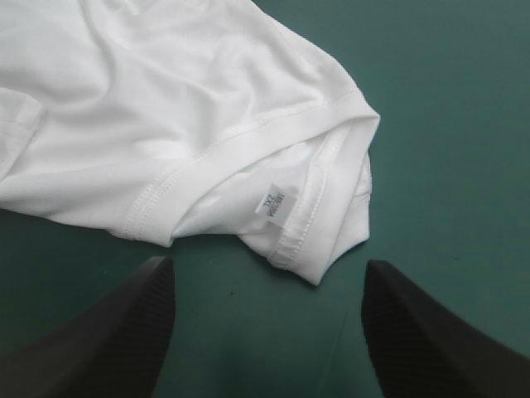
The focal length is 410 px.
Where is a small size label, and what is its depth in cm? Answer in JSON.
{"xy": [277, 203], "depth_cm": 18.4}
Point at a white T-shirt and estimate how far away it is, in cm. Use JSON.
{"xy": [155, 116], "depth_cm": 23.7}
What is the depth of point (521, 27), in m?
0.274
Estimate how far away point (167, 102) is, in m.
0.242
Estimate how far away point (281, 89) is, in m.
0.249
